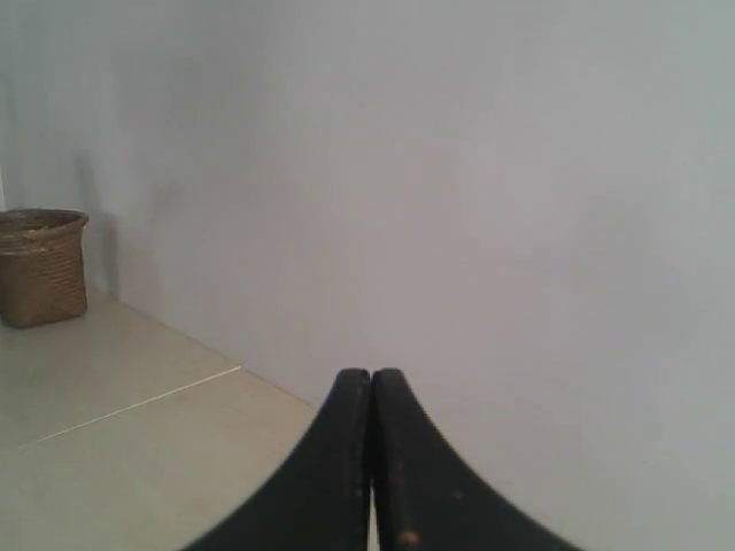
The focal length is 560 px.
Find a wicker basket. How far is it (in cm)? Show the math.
Pixel: (43, 264)
Edge pixels: (44, 209), (44, 324)
Apparent size = 324 - 209 = 115 px
Physical size ≈ 22.7 cm
Depth = focal length · physical size / apparent size = 560 · 22.7 / 115 = 110.5 cm
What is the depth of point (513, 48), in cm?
50.6
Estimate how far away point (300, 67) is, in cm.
68.4
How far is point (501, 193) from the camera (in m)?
0.547
